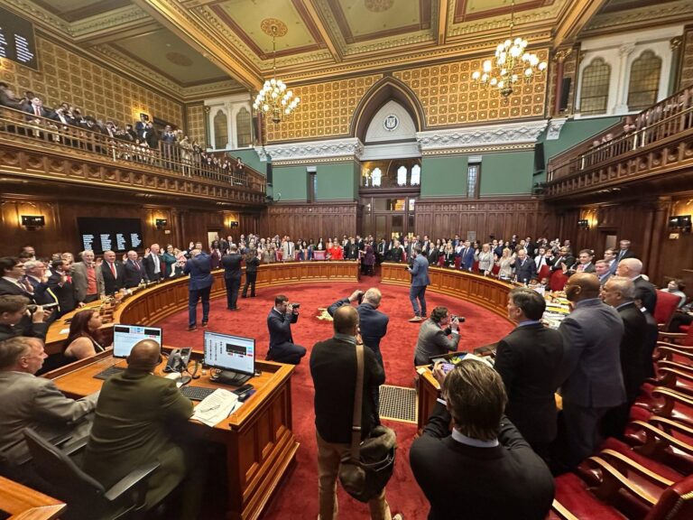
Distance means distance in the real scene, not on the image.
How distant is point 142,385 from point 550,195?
1315cm

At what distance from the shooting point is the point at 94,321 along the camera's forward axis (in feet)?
10.3

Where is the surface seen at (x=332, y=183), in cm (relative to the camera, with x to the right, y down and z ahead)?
(-69, -379, 1413)

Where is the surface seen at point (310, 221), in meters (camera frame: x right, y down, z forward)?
(-1.83, -1.97, 14.62)

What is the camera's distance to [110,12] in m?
9.83

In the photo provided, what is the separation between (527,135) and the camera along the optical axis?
11.4 metres

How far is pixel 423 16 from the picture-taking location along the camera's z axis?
1038 centimetres

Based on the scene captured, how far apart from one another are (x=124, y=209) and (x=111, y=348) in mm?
7741

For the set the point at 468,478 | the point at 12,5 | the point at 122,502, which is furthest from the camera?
the point at 12,5

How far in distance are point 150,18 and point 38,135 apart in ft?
18.6

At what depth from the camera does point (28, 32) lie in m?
9.63

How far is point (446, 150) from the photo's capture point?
12.5 m

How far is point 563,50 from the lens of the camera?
34.8ft

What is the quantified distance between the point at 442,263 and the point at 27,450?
10617 millimetres

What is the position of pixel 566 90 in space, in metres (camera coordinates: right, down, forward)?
(8.41, -6.48, 10.89)

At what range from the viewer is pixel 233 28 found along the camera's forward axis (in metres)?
10.6

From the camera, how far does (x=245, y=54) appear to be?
12.1 meters

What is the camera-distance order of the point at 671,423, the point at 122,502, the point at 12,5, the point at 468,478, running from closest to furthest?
1. the point at 468,478
2. the point at 122,502
3. the point at 671,423
4. the point at 12,5

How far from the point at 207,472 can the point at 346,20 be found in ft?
44.3

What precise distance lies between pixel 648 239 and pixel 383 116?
37.2 ft

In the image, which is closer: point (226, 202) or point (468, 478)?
point (468, 478)

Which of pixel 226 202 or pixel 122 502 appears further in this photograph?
pixel 226 202

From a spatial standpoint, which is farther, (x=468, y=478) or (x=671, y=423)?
(x=671, y=423)
